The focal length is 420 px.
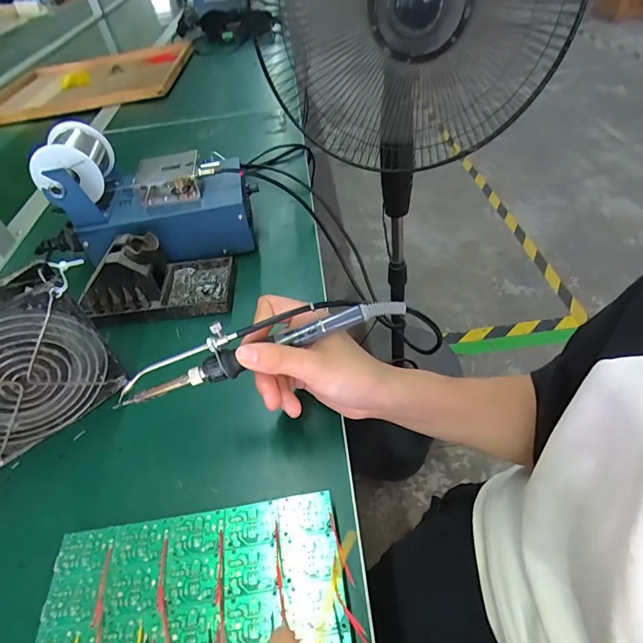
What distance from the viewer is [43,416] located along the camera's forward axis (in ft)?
1.086

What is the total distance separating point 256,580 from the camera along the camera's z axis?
245 millimetres

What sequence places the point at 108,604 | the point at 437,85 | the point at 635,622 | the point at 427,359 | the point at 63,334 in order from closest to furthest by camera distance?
the point at 635,622
the point at 108,604
the point at 63,334
the point at 437,85
the point at 427,359

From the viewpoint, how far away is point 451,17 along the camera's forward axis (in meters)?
0.495

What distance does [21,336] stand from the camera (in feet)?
0.950

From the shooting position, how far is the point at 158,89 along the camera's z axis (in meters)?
0.919

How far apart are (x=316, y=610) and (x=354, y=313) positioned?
178mm

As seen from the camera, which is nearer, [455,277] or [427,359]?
[427,359]

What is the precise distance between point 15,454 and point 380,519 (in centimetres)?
85.5

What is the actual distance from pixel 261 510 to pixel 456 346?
1.149 meters

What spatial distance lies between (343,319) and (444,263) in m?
1.284

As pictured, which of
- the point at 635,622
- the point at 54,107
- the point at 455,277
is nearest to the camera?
the point at 635,622

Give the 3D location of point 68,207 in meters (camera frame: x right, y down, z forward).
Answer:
(-0.253, -0.115, 0.417)

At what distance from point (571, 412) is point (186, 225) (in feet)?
1.297

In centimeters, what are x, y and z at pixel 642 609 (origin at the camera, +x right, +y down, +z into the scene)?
(15.9, 14.2, 20.6)

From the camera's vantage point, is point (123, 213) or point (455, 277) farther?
point (455, 277)

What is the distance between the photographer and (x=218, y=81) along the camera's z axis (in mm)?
1270

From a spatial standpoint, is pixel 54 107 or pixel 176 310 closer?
pixel 176 310

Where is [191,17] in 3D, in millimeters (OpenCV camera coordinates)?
(-406, -948, 1299)

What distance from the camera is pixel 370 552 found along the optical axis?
3.228ft

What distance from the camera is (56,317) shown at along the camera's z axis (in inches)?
11.84

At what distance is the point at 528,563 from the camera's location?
31.8cm

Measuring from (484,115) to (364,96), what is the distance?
187 mm
